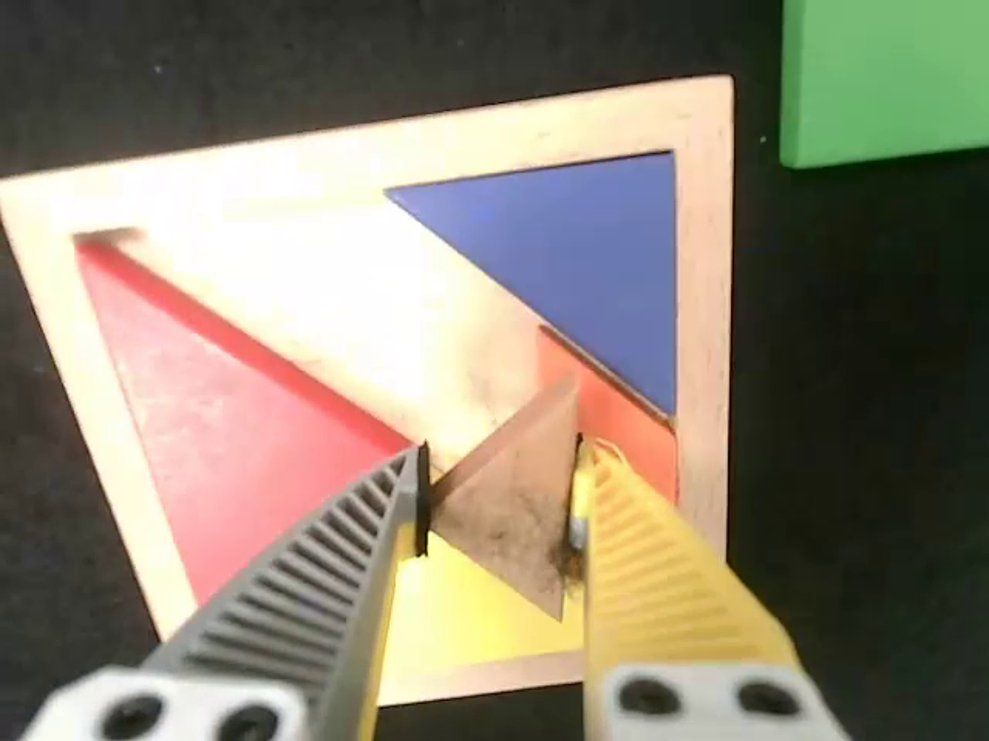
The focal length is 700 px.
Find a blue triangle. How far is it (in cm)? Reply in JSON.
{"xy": [581, 249], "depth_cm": 12.0}
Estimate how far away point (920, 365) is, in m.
0.14
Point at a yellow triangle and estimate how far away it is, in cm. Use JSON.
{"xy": [464, 635], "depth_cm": 15.1}
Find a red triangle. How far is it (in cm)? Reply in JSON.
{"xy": [217, 416], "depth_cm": 13.5}
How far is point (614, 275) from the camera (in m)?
0.12
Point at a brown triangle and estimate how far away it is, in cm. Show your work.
Pixel: (512, 517)
Opposite edges: (431, 487), (568, 498)
Span in the image = sqrt((568 - 431)^2 + (498 - 487)^2) = 137 px
True span ≈ 2.3 cm
Distance = focal length * true span / span in the image = 700 * 2.3 / 137 = 11.8 cm
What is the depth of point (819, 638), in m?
0.16
